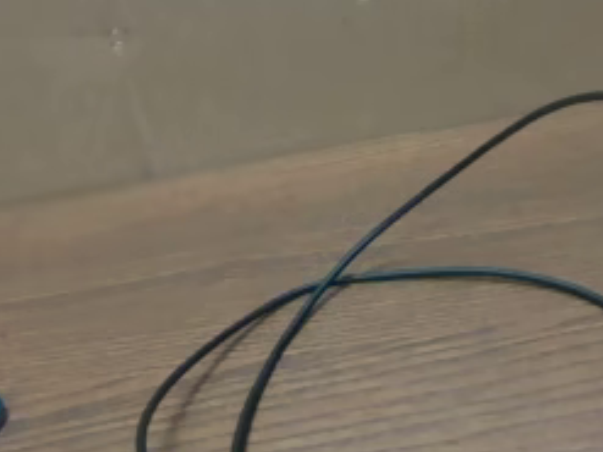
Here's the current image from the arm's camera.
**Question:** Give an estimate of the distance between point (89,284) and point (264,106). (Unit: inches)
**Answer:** Around 8.0 in

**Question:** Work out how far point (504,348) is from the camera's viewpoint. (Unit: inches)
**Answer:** Around 15.4 in

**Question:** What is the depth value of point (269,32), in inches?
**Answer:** Around 23.6 in

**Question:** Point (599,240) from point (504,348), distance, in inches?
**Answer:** Around 4.2 in

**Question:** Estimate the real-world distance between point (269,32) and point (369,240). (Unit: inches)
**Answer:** Around 8.4 in

